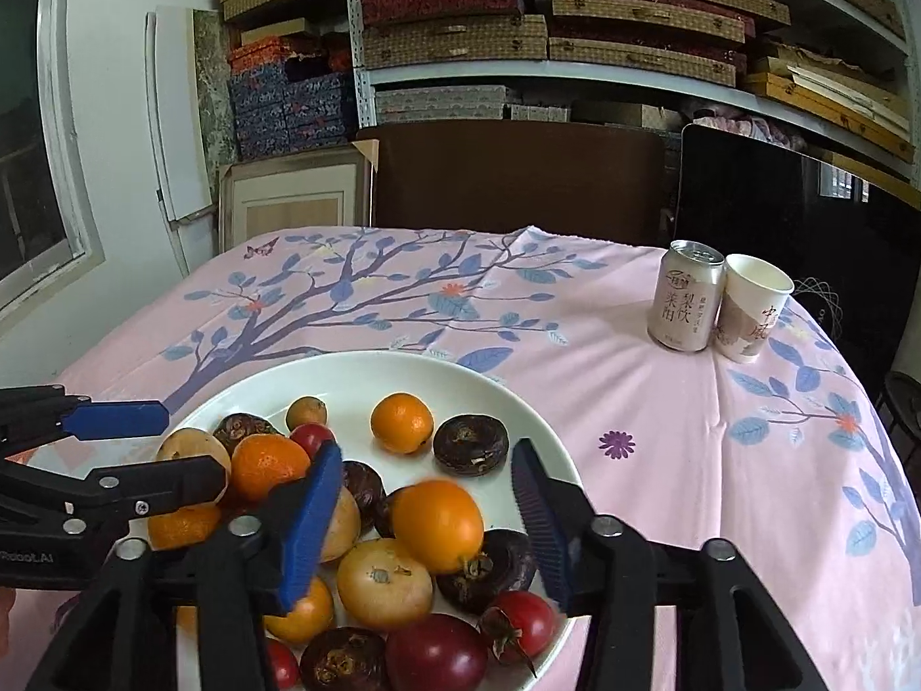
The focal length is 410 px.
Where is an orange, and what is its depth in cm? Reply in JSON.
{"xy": [401, 421], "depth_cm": 23.2}
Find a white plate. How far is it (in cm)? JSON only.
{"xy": [351, 383], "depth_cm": 28.4}
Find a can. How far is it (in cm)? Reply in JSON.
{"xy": [690, 282], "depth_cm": 28.8}
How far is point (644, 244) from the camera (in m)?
0.986
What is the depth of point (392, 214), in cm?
119.8
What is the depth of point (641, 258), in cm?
47.4
